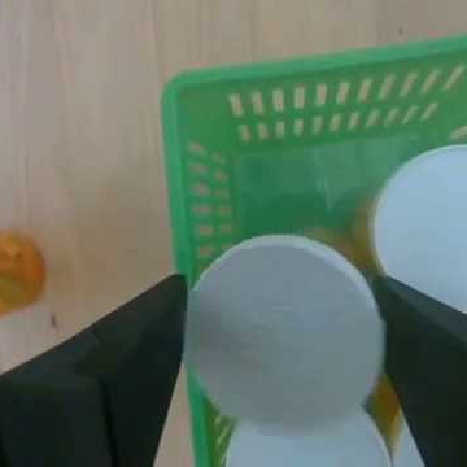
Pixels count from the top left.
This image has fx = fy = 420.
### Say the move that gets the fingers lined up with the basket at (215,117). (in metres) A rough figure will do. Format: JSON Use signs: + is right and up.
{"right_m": -0.02, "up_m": 0.04}

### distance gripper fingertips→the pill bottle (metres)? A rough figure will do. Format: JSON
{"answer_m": 0.02}

